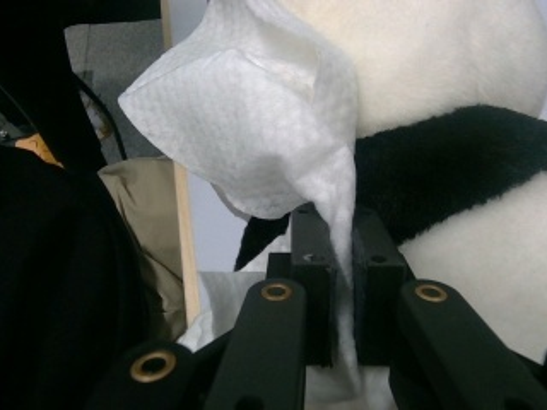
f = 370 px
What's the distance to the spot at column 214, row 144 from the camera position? The spot at column 214, row 144 appears at a camera distance of 11.6 cm.
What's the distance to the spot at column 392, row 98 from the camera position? Judging by eye, the spot at column 392, row 98 is 12.0 cm from the camera.
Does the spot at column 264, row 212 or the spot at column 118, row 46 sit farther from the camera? Checking the spot at column 264, row 212 against the spot at column 118, row 46, the farther from the camera turns out to be the spot at column 118, row 46.
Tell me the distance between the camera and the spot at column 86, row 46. In this image, the depth of the spot at column 86, row 46 is roughly 150.7 cm.
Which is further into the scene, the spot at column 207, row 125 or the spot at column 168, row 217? Of the spot at column 207, row 125 and the spot at column 168, row 217, the camera is farther from the spot at column 168, row 217.
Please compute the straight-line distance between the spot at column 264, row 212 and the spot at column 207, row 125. The actual distance between the spot at column 264, row 212 and the spot at column 207, row 125 is close to 3.5 cm.
